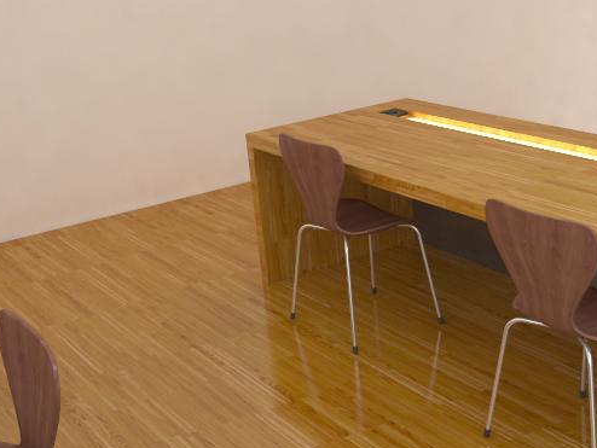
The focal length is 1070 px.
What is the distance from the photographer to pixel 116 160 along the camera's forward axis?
538cm

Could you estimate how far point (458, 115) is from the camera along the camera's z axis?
406 cm

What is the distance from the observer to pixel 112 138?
17.5 ft

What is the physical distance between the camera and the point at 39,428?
7.04 ft

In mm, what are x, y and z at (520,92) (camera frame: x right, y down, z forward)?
(1363, -806, 6658)

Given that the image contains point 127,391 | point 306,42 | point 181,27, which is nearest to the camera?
point 127,391

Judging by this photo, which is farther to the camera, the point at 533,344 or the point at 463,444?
the point at 533,344

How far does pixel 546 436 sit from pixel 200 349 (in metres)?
1.30

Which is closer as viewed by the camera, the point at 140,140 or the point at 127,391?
the point at 127,391

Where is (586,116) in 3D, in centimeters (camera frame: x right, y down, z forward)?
(186, -69, 699)

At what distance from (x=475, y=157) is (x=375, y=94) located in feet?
8.91

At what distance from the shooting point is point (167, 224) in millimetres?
5180

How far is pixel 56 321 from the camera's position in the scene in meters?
4.08

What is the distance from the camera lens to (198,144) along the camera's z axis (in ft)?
18.4

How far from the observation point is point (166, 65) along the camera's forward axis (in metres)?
5.41

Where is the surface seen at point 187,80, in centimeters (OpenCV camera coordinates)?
(-56, -73, 549)

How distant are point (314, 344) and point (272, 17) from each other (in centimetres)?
252

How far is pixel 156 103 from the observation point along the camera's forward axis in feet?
17.8

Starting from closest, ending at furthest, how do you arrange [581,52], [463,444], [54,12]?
[463,444] → [54,12] → [581,52]

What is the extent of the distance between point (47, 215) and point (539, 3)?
3.27 m

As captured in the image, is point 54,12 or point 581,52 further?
point 581,52

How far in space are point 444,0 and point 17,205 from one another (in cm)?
270

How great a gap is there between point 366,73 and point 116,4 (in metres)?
1.52
